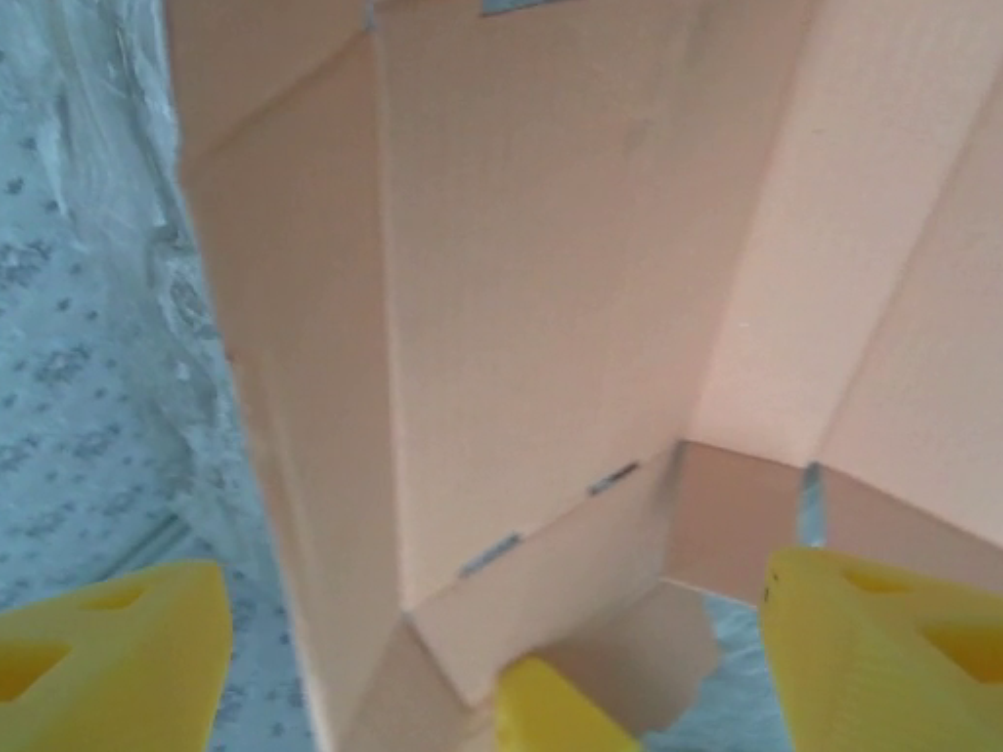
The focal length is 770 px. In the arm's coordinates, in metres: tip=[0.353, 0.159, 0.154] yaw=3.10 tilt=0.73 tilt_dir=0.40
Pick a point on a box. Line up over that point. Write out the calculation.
Box: pixel (603, 227)
Spot straight below the gripper: (867, 133)
Gap right in the picture ≈ -0.029 m
Gap up in the picture ≈ 0.000 m
Picture right, in the arm's axes = (cos(yaw), sin(yaw)) = (cos(3.10), sin(3.10)) = (-0.999, 0.042)
Picture up, in the arm's axes = (-sin(yaw), cos(yaw)) = (-0.042, -0.999)
Move = gap right × picture right + gap up × picture up = -0.029 × (-0.999, 0.042) + 0.000 × (-0.042, -0.999) = (0.029, -0.001) m
Target = tip + move = (0.353, 0.159) + (0.029, -0.001) = (0.382, 0.158) m
Distance to move = √(0.029² + (-0.001)²) = 0.029 m
Lined up already (within 0.02 m)? 0.029 ≥ 0.02, so no
